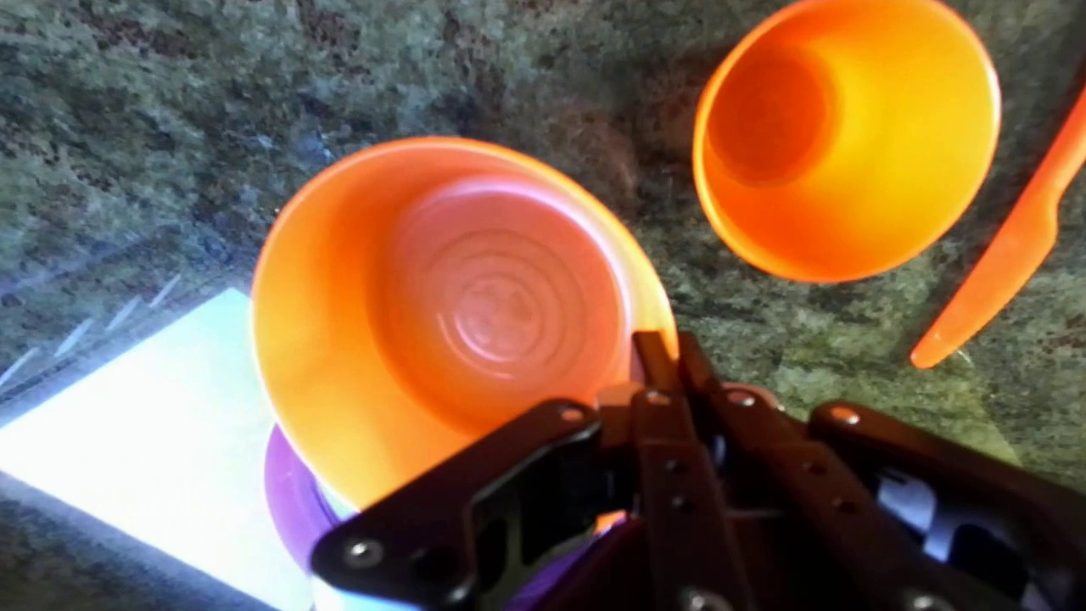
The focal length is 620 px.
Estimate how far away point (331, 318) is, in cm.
18.3
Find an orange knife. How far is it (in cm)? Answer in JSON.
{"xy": [1023, 243], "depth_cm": 24.7}
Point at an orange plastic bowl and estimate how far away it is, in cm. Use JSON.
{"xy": [846, 128], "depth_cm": 23.3}
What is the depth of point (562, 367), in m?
0.20
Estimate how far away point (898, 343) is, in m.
0.27
